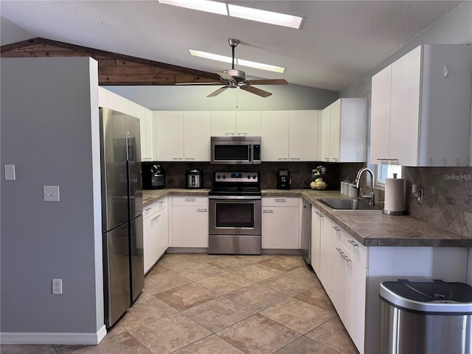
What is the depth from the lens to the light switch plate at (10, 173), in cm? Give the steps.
Edges: (10, 164), (10, 180)
Physical span across the line of sight: about 11.9 cm
Apparent span = 180 - 164 = 16 px
Focal length: about 290 px
Distance from the camera = focal length * physical span / apparent span = 290 * 11.9 / 16 = 215.7 cm
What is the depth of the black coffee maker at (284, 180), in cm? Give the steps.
Edges: (283, 169), (283, 189)
Physical span across the line of sight: about 30.9 cm
Apparent span = 189 - 169 = 20 px
Distance from the camera = focal length * physical span / apparent span = 290 * 30.9 / 20 = 448.1 cm
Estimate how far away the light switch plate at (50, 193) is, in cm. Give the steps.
Edges: (43, 193), (59, 193)
Physical span across the line of sight: about 12.3 cm
Apparent span = 59 - 43 = 16 px
Distance from the camera = focal length * physical span / apparent span = 290 * 12.3 / 16 = 222.9 cm
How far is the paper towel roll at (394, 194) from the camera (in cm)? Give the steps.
Edges: (393, 178), (393, 214)
Physical span across the line of sight: about 30.3 cm
Apparent span = 214 - 178 = 36 px
Distance from the camera = focal length * physical span / apparent span = 290 * 30.3 / 36 = 244.1 cm
